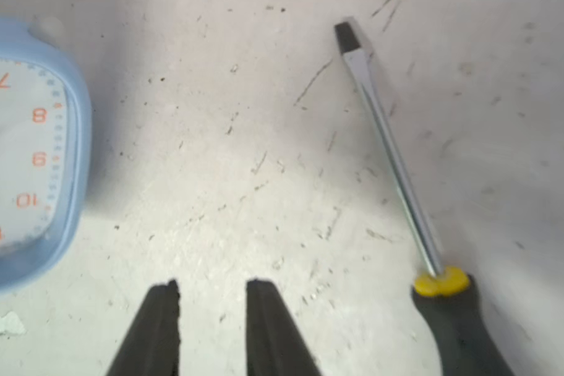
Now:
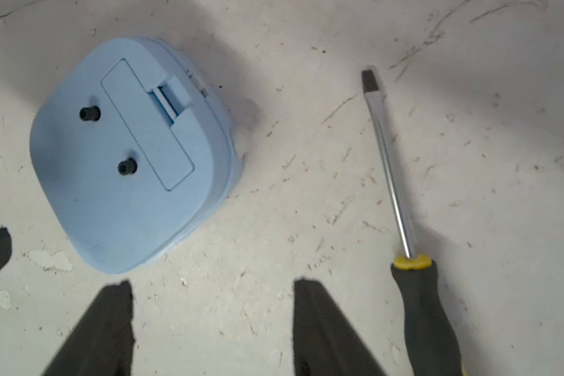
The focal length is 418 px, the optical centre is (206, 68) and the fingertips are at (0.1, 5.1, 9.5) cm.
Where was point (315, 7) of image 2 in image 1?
out of view
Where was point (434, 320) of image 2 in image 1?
[483, 366]
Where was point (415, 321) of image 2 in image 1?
[456, 366]
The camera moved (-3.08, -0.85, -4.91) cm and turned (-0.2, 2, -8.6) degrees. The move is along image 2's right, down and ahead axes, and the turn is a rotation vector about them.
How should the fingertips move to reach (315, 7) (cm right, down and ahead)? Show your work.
Match in image 1: out of view, so can't triangulate
Depth ≈ 19.8 cm
Right of the camera ≈ 5.2 cm
Down from the camera ≈ -2.7 cm
Offset = (right, down, depth) - fingertips = (5.2, -2.7, 19.8) - (0.1, 5.1, 9.5) = (5.1, -7.8, 10.3) cm
Between the fingers? no
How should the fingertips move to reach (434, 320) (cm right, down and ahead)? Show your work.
Match in image 1: (483, 366)
Lens distortion: small
Without the rotation = (483, 366) rotated by (0.2, -2, 8.6) degrees = (416, 394)
Disparity in y = 394 - 320 = 74 px
Pixels from centre = 394 - 68 = 326 px
Depth = (focal length * move down - pixels from centre * move ahead) / disparity = (418 * (-0.85) - 326 * (-4.91)) / 74 = (-355.3 - (-1600.66)) / 74 = 1245.36 / 74 = 16.8 cm
Right of the camera ≈ 9.2 cm
Down from the camera ≈ 9.5 cm
Offset = (right, down, depth) - fingertips = (9.2, 9.5, 16.8) - (0.1, 5.1, 9.5) = (9.1, 4.4, 7.3) cm
Between the fingers? no
